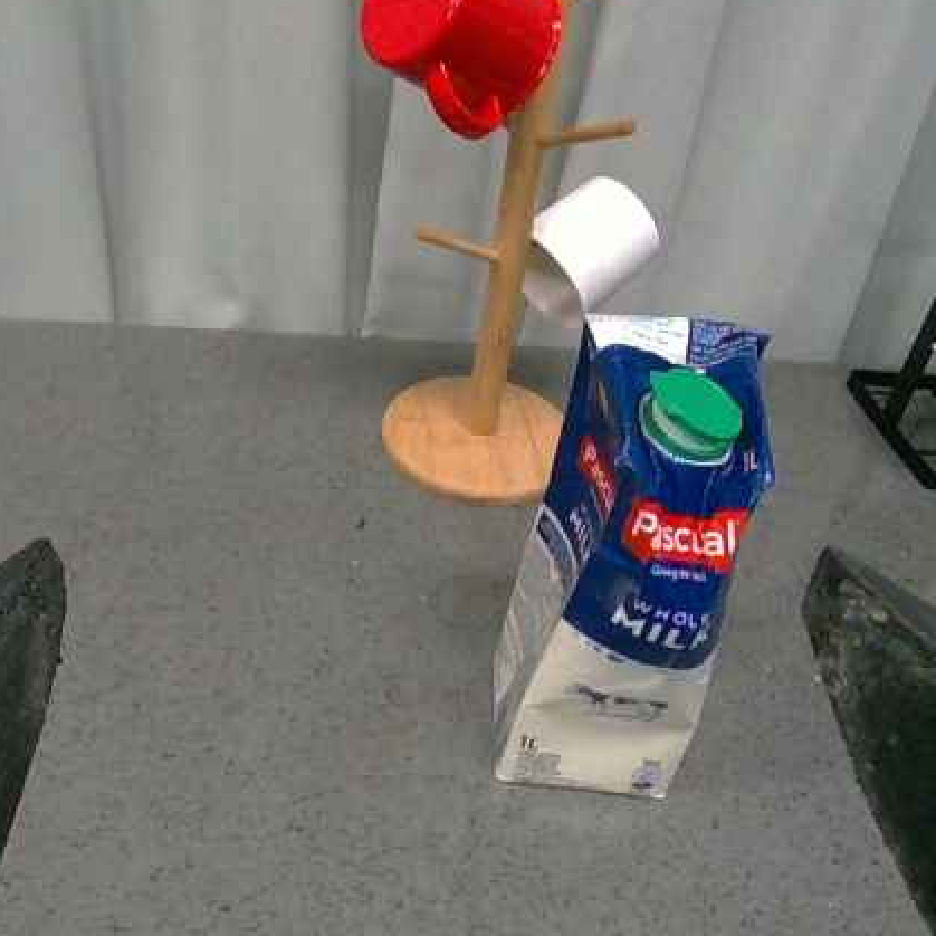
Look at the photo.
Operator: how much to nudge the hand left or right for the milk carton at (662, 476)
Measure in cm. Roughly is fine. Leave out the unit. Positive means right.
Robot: 9
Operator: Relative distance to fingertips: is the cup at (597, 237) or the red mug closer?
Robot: red mug
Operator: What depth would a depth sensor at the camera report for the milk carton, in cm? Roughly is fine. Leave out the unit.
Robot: 29
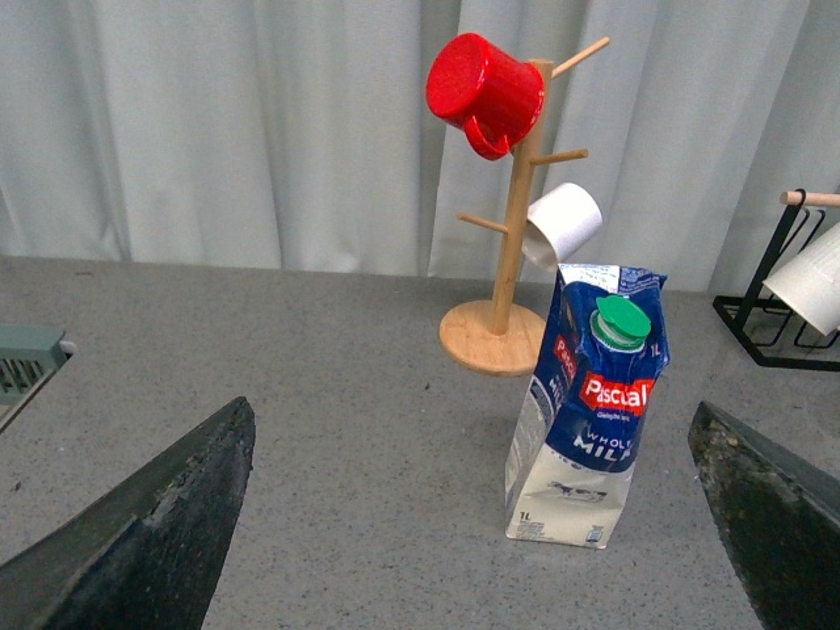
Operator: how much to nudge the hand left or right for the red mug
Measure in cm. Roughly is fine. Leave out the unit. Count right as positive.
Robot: 4
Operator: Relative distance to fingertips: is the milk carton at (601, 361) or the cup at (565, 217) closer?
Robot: milk carton
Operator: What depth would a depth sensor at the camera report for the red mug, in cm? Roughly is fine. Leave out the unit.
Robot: 38
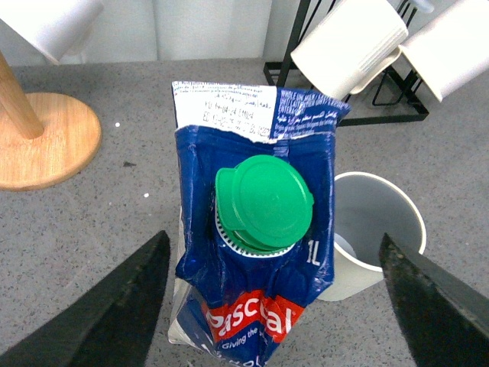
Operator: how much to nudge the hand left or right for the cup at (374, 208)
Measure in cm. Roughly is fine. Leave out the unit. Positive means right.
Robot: 10
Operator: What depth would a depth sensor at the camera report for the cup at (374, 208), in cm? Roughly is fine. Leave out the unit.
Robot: 26
